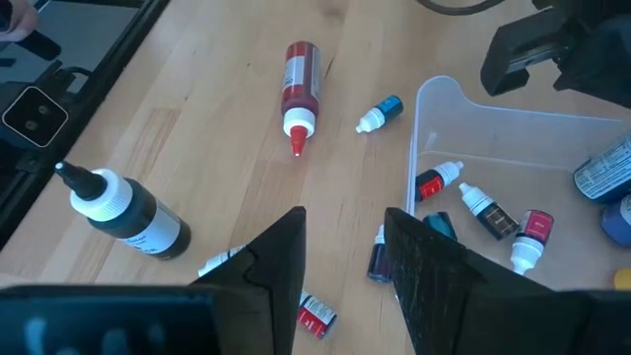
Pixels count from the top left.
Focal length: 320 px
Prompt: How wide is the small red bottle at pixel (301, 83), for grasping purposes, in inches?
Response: 1.3 inches

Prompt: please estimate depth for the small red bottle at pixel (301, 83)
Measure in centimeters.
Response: 28.7 centimeters

